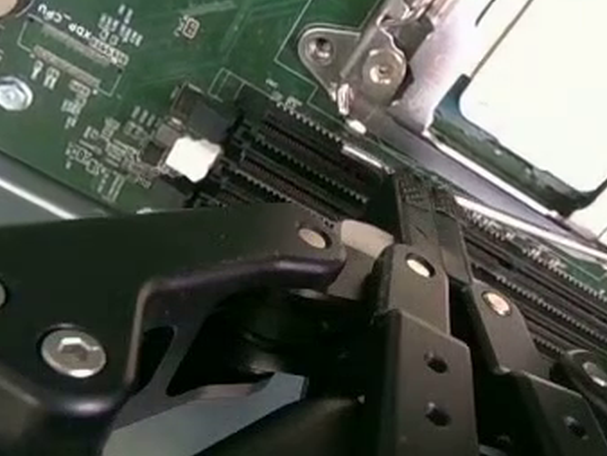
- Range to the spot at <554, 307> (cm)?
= 17.7
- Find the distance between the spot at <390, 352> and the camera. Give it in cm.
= 8.9
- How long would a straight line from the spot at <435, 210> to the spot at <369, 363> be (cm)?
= 6.1
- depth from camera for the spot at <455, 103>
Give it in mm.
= 149
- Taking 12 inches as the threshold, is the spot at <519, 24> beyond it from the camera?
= No
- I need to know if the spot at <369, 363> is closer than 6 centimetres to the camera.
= No
